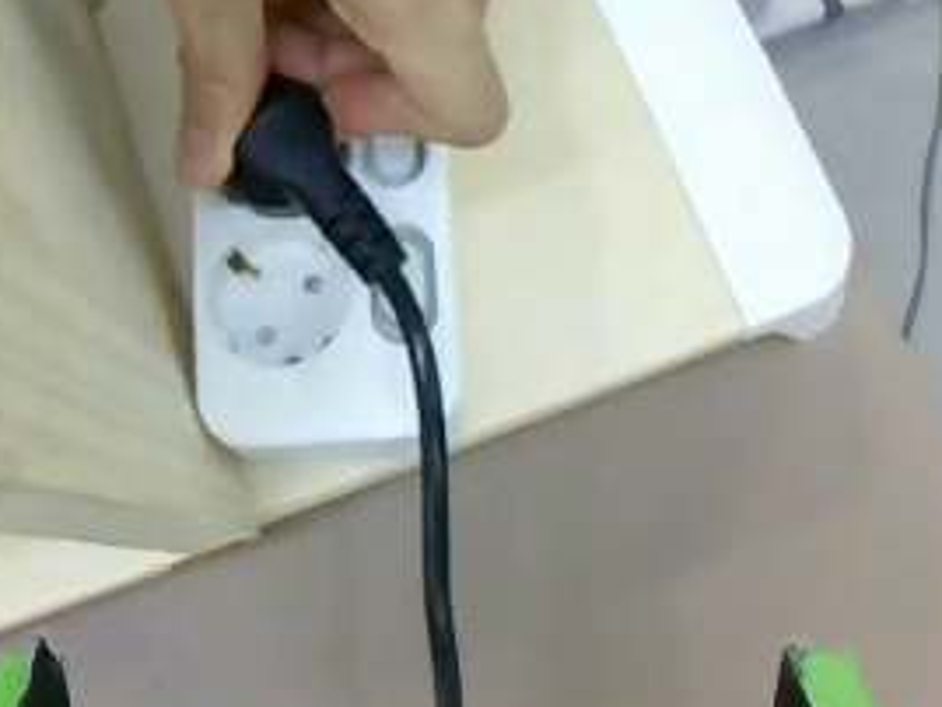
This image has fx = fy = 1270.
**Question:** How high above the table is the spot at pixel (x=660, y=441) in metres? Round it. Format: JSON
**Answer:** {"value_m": 0.00}

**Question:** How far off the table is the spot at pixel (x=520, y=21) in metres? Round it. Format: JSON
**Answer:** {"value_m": 0.05}

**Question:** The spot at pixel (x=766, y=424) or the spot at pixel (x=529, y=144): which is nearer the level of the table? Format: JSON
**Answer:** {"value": "spot at pixel (x=766, y=424)"}

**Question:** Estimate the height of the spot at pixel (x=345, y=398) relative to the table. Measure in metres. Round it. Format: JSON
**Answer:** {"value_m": 0.09}

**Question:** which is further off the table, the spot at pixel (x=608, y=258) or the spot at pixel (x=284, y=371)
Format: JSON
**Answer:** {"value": "spot at pixel (x=284, y=371)"}

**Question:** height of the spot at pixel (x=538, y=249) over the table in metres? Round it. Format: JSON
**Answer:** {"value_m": 0.05}

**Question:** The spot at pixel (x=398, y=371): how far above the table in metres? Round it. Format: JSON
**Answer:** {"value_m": 0.09}

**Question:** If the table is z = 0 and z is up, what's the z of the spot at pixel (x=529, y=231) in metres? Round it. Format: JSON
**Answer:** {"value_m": 0.05}

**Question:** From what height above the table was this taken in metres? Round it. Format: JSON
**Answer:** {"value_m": 0.41}

